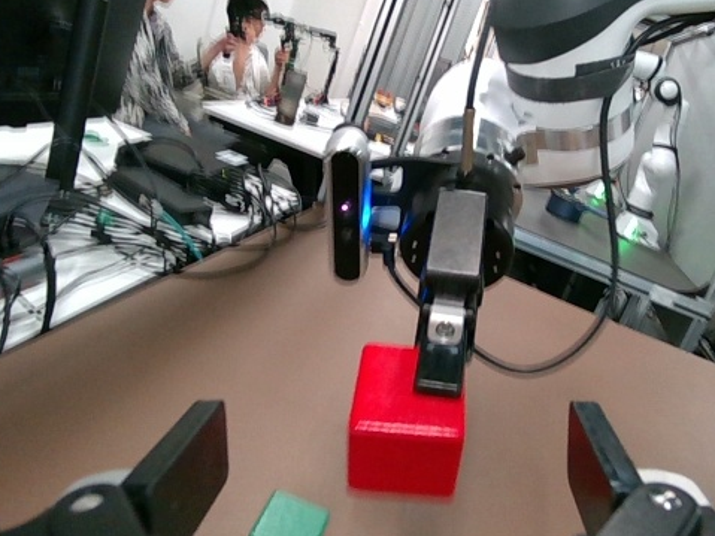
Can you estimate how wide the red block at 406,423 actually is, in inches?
About 2.3 in across.

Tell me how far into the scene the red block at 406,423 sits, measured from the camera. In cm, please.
It's 29.2 cm away.

